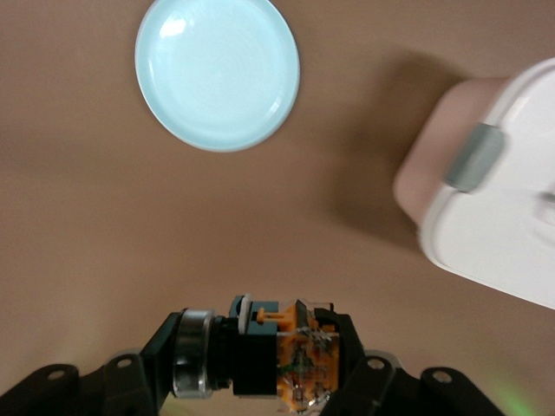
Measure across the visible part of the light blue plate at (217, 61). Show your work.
Actual size: about 18.9 cm
Opposite edges: (137, 75), (299, 75)
Size in the image = 299 - 137 = 162 px
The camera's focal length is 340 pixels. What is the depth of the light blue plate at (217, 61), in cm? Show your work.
Depth = focal length * actual size / size in the image = 340 * 18.9 / 162 = 39.7 cm
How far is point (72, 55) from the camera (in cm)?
38.0
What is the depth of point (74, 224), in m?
0.462
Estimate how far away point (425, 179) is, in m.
0.393
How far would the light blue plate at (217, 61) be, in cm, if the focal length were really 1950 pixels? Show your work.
Depth = focal length * actual size / size in the image = 1950 * 18.9 / 162 = 227.5 cm
